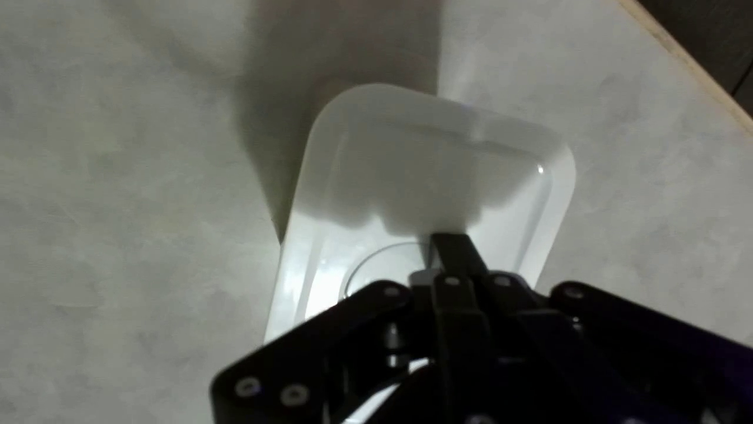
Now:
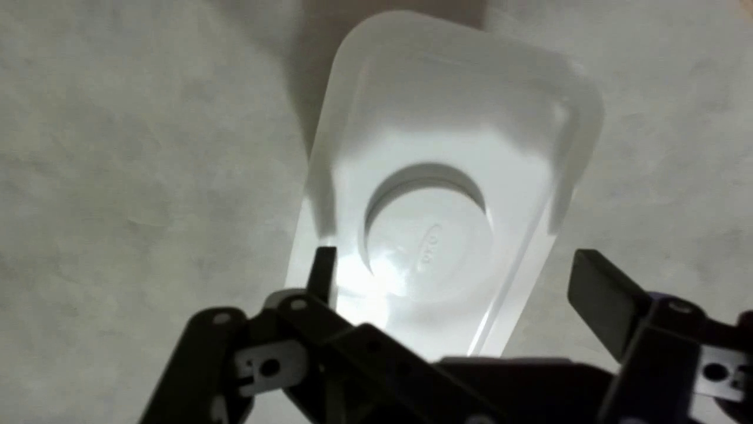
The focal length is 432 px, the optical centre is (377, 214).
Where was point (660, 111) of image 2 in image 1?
[576, 129]
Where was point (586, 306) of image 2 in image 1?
on the gripper
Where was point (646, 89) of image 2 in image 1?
[559, 110]
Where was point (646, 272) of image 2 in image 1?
[586, 278]
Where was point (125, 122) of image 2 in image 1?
[35, 207]
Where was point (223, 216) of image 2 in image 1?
[158, 286]
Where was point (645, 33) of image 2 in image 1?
[550, 60]
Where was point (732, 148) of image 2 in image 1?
[646, 155]
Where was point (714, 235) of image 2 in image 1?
[642, 236]
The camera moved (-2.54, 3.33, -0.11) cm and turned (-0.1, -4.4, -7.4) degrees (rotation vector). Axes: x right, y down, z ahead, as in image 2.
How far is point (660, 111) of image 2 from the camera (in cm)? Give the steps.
In image 1: (576, 129)
Lens distortion: small
With the camera's turn undone = (576, 129) rotated by (0.1, 4.4, 7.4) degrees = (628, 154)
Shift in y = 154 - 111 = 43 px
Pixels from centre = 154 - 214 = -60 px
Depth = (focal length * move down - pixels from centre * move ahead) / shift = (432 * 3.33 - (-60) * (-0.11)) / 43 = (1438.56 - 6.6) / 43 = 1431.96 / 43 = 33.3 cm
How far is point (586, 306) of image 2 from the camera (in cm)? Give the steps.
In image 1: it moves with the camera, so can't triangulate
Depth ~ 15.0 cm
